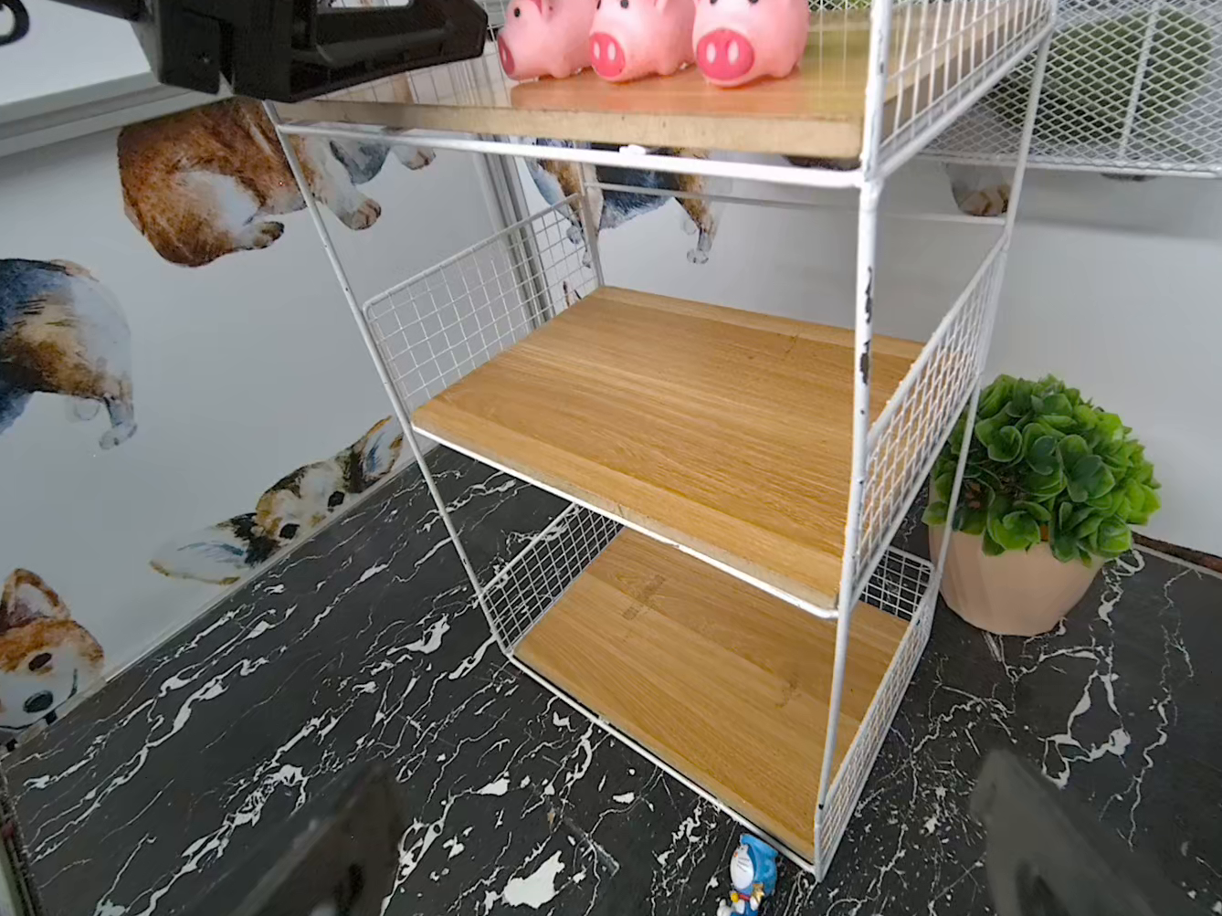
For the log: distance between the potted plant at (x=1059, y=486) and the pink pig at (x=749, y=33)? In m, please. No need to be exact. 0.33 meters
The potted plant — real length? In m, please. No need to be exact. 0.18 meters
Tell me: the potted plant or the pink pig at (x=749, y=33), which is nearer the camera? The pink pig
